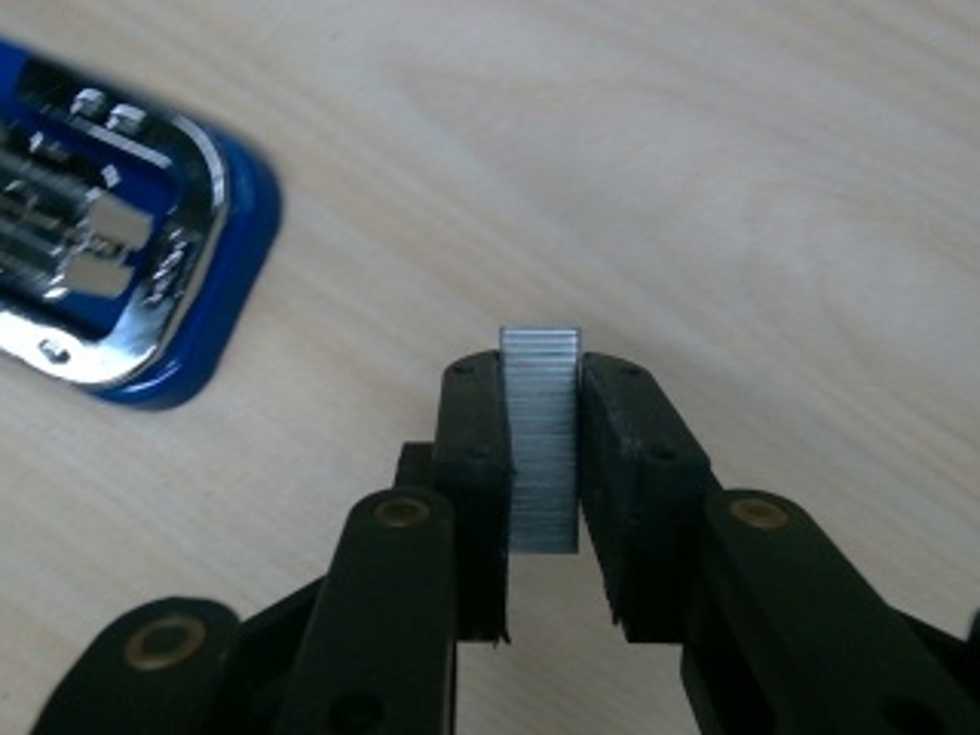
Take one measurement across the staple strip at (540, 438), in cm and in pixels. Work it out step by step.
Actual span ≈ 3.3 cm
Edges: (540, 329), (540, 552)
Apparent span = 552 − 329 = 223 px
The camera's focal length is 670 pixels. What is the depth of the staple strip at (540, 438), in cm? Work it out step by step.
Depth = focal length × actual span ÷ apparent span = 670 × 3.3 ÷ 223 = 9.9 cm
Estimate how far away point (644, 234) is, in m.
0.132
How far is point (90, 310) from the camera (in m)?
0.121
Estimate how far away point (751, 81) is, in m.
0.132
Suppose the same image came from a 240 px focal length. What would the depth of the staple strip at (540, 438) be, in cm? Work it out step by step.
Depth = focal length × actual span ÷ apparent span = 240 × 3.3 ÷ 223 = 3.6 cm
